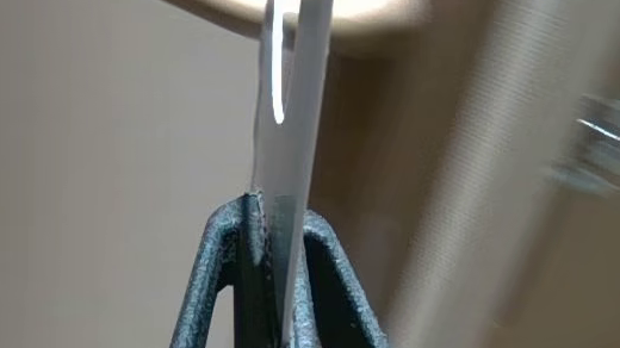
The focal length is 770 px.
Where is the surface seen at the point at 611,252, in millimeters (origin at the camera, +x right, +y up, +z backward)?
(326, -89, -902)

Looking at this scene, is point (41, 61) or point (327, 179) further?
point (41, 61)

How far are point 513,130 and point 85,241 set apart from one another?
0.29 meters

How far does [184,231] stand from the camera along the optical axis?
0.41 meters

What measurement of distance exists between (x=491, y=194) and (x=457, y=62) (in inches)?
2.23

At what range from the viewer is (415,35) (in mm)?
288

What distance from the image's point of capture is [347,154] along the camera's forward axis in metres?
0.32

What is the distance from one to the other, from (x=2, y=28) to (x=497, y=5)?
13.03 inches

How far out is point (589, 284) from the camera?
3.030 feet

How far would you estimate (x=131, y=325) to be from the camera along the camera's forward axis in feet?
1.53

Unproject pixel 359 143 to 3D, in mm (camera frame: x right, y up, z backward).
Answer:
(18, 12, -315)

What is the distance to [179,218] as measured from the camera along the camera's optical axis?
0.42m

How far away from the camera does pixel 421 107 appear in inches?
11.70

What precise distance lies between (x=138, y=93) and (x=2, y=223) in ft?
0.66

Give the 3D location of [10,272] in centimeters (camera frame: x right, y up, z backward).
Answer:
(-22.7, -7.3, -55.4)

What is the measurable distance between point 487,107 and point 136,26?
195 mm

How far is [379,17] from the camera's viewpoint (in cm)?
27.5

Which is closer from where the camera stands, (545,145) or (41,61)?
(545,145)

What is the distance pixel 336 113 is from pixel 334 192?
1.30 inches

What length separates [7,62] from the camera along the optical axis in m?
0.49
